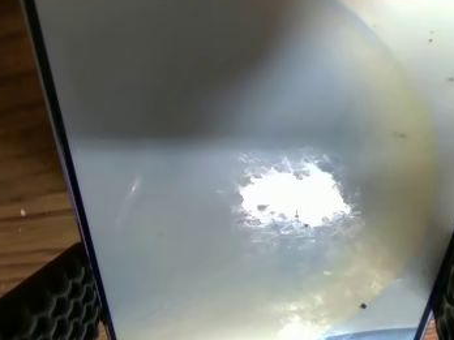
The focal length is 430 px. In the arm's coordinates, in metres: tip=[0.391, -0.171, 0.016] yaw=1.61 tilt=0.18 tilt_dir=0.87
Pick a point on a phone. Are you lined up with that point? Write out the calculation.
Phone: at (283, 26)
Spot straight below the gripper: (247, 266)
Offset right in the picture ~ 0.004 m
Offset up in the picture ~ 0.059 m
Picture right, in the arm's axes = (cos(yaw), sin(yaw)) = (cos(1.61), sin(1.61)) = (-0.039, 0.999)
Picture up, in the arm's axes = (-sin(yaw), cos(yaw)) = (-0.999, -0.039)
Move = offset right * picture right + offset up * picture up = 0.004 * (-0.039, 0.999) + 0.059 * (-0.999, -0.039) = (-0.059, 0.002) m
New position = tip + move = (0.391, -0.171) + (-0.059, 0.002) = (0.332, -0.169) m
Length of the move = sqrt((-0.059)**2 + 0.002**2) = 0.059 m
Lined up (within 0.02 m)? 0.059 >= 0.02, so no
